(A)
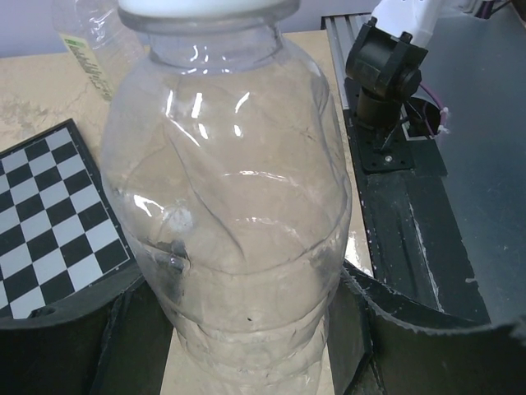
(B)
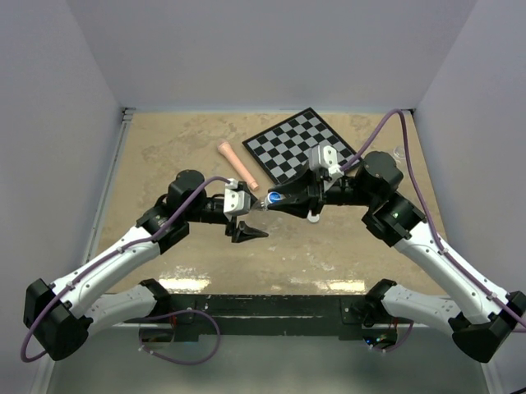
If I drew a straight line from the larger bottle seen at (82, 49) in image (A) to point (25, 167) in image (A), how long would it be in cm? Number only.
20.9
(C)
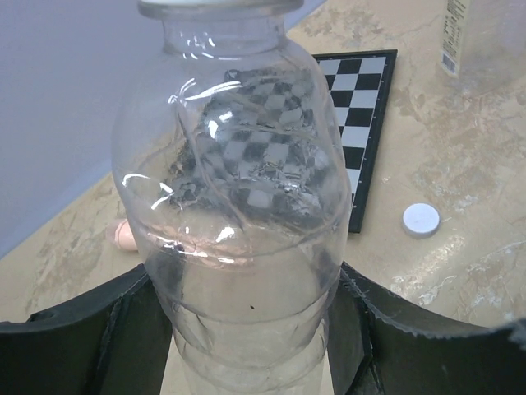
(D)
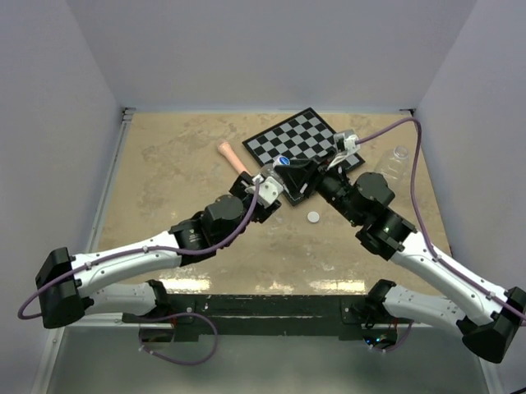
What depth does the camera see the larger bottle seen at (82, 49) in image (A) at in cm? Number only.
41.7
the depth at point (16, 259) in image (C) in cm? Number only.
57.1
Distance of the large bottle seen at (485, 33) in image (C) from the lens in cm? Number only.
48.3
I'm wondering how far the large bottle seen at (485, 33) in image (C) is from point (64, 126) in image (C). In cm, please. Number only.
70.0
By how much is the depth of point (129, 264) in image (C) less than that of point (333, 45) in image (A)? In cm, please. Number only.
13.1
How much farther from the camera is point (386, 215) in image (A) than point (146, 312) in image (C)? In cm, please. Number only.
31.4
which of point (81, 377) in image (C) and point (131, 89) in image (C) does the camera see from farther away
point (131, 89) in image (C)
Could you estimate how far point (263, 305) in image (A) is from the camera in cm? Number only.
7.3
